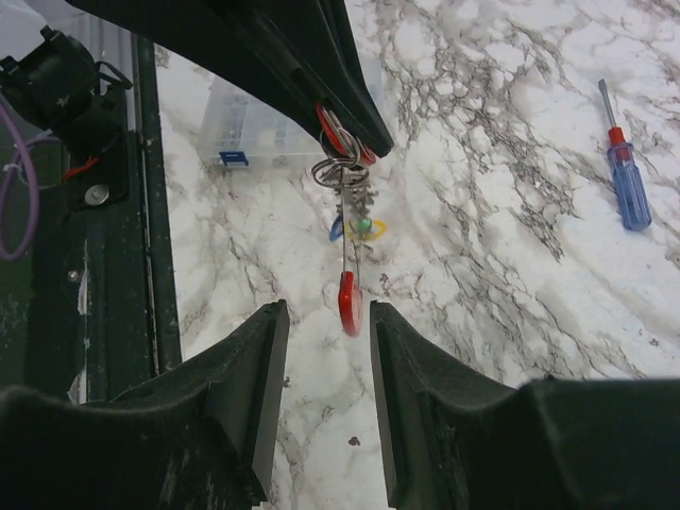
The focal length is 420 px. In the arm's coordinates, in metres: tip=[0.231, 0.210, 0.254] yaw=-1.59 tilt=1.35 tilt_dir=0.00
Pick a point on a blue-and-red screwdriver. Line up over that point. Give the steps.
Blue-and-red screwdriver: at (633, 206)
Where the gripper would land: (357, 407)
Offset right in the image ≈ 0.277 m
Offset up in the image ≈ 0.177 m
Image right, in the arm's axes = (cos(yaw), sin(yaw)) = (cos(-1.59), sin(-1.59)) = (-0.019, -1.000)
Image up, in the arm's axes = (-sin(yaw), cos(yaw)) = (1.000, -0.019)
Move = offset right × image right + offset up × image up = 0.277 × (-0.019, -1.000) + 0.177 × (1.000, -0.019) = (0.172, -0.280) m
New position = tip + move = (0.231, 0.210) + (0.172, -0.280) = (0.403, -0.070) m
Length of the move = √(0.172² + (-0.280)²) = 0.329 m
Lined up before the move (within 0.02 m)? 0.329 ≥ 0.02, so no
